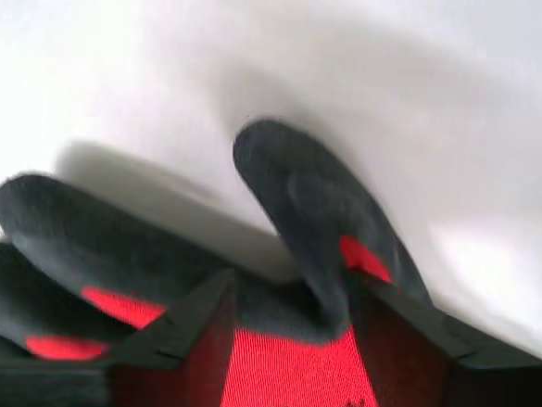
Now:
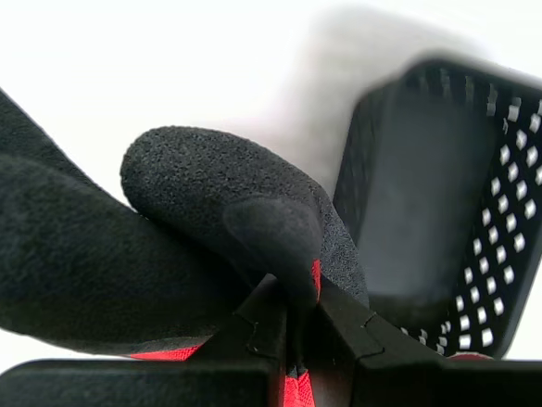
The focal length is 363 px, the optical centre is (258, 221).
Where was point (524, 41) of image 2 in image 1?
out of view
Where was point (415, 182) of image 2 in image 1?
out of view
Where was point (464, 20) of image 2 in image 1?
out of view
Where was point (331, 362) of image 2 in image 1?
on the gripper
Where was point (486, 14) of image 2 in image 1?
out of view
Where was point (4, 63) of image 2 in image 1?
out of view
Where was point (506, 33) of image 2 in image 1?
out of view
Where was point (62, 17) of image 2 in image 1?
out of view
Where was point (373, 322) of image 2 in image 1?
on the gripper
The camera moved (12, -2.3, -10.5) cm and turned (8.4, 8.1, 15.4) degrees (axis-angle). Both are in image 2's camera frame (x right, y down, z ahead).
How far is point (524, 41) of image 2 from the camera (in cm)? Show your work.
In image 1: out of view, so can't triangulate
Depth: about 27.5 cm
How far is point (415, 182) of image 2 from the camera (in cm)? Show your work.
In image 1: out of view, so can't triangulate
Depth: about 27.3 cm
